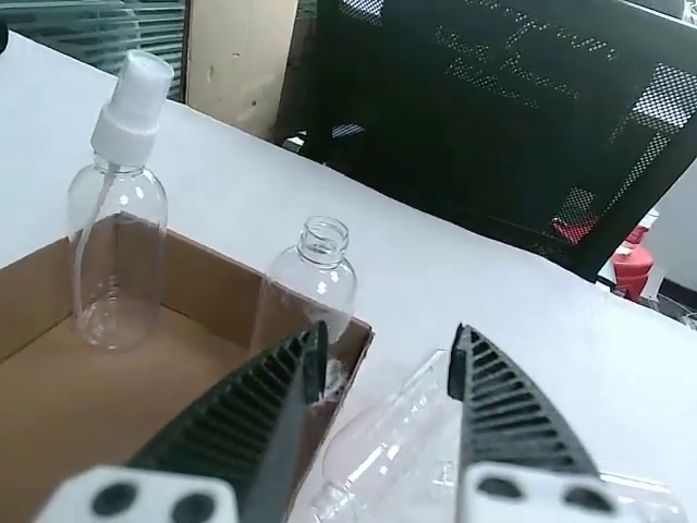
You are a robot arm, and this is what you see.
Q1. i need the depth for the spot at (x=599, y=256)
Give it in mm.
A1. 579 mm

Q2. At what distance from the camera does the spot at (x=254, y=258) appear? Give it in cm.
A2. 34.3 cm

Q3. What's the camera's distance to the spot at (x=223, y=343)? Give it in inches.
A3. 10.7 in

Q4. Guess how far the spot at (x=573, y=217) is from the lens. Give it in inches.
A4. 21.7 in

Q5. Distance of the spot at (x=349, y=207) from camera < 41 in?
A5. yes

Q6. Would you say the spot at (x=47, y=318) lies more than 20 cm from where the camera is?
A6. yes

